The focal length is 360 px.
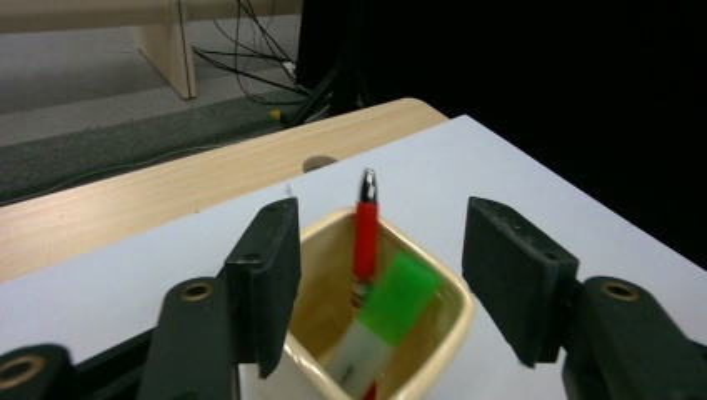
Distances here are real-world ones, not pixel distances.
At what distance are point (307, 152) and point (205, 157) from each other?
11.4cm

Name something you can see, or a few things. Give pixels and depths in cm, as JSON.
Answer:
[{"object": "cup", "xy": [454, 314], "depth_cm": 16.6}, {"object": "green-capped marker", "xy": [392, 304], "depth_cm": 16.0}, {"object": "red pen", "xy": [364, 232], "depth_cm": 17.8}]

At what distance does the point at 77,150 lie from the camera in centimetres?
130.5

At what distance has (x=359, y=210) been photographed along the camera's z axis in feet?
0.59

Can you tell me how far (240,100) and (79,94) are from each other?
665 mm

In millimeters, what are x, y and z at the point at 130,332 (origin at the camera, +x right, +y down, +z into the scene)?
(-143, 85, 231)

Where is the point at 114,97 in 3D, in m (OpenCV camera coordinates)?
(-1.042, -0.448, 1.564)

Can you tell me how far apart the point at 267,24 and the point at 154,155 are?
4.161 ft

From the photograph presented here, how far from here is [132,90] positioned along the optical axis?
162.9cm

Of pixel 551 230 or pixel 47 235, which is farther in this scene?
pixel 551 230

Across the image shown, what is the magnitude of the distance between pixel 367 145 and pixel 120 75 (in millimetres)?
1739

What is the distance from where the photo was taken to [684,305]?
342mm

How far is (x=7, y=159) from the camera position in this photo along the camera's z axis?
121.4cm

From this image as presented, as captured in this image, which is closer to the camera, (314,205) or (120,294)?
(120,294)

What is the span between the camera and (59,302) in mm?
236

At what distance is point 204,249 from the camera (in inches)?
11.31

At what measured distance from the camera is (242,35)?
2177 millimetres

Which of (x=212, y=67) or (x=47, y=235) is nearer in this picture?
(x=47, y=235)
